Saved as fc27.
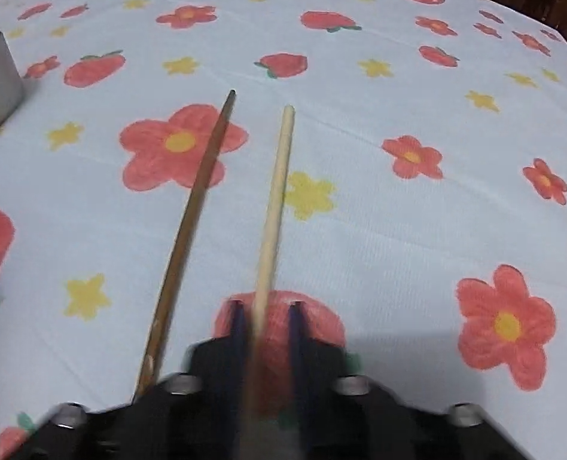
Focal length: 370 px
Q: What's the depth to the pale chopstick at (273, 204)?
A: 0.163 metres.
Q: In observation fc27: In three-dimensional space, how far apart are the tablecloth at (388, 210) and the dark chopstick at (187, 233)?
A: 0.090 metres.
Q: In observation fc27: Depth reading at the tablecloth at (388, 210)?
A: 0.164 metres.
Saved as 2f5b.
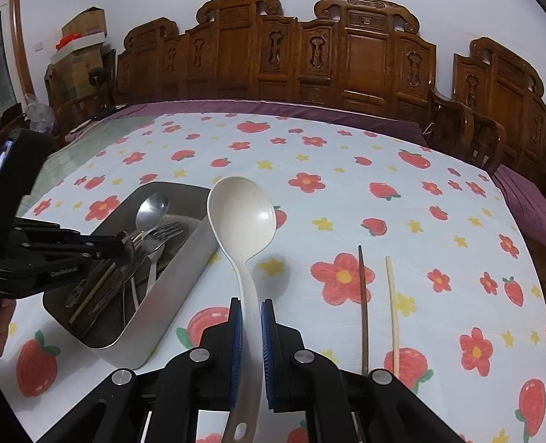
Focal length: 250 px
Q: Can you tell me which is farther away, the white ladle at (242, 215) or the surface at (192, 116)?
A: The surface at (192, 116).
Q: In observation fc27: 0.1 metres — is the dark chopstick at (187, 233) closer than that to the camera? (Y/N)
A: N.
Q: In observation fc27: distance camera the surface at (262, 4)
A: 0.304 metres.
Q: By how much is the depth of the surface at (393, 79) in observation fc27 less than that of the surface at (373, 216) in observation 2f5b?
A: 0.095 metres.
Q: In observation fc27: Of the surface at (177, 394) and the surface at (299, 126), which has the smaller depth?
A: The surface at (177, 394).
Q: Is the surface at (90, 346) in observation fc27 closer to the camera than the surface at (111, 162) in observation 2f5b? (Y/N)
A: Y.
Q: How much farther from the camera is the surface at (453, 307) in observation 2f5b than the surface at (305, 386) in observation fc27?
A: 0.133 metres.
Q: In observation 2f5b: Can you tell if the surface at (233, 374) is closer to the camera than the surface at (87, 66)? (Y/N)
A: Y.
